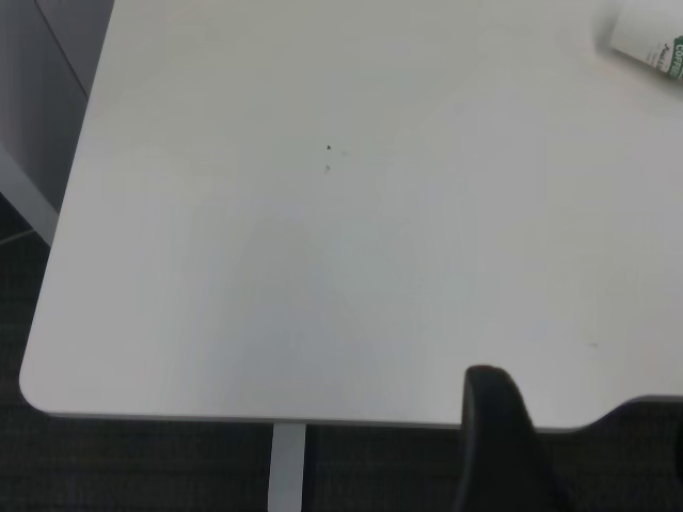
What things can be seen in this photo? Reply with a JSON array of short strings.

["white tabletop", "white cup-like object with green label", "dark floor", "grey table leg", "grey panel", "black gripper"]

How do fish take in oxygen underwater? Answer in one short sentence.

Most fish take in oxygen from the water through their gills.

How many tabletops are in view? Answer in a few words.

Just one tabletop.

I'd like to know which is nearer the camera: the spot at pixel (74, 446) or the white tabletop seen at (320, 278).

white tabletop seen at (320, 278)

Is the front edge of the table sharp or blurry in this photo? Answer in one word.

Sharp

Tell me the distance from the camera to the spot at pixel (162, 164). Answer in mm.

578

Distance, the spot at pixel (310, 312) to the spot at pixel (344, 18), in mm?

308

